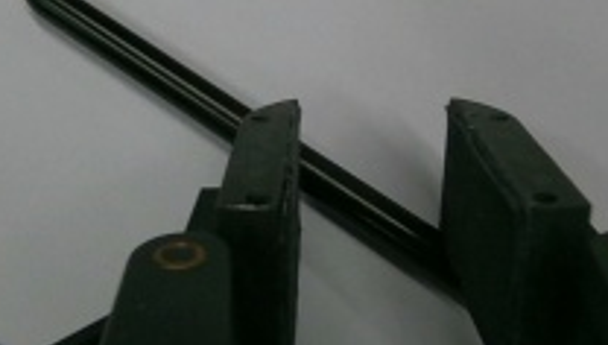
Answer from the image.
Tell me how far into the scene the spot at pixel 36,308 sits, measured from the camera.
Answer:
Maybe 4.4in.
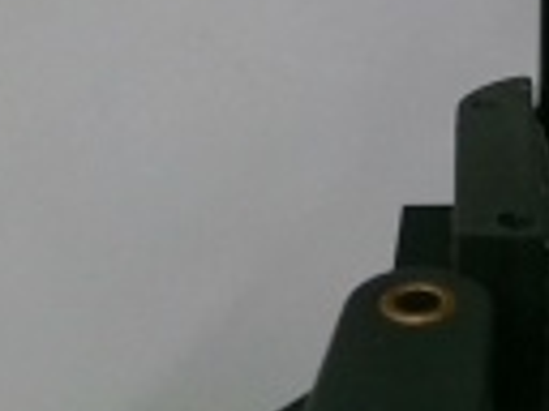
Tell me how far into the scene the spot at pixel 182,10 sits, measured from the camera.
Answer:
Maybe 10.5in.
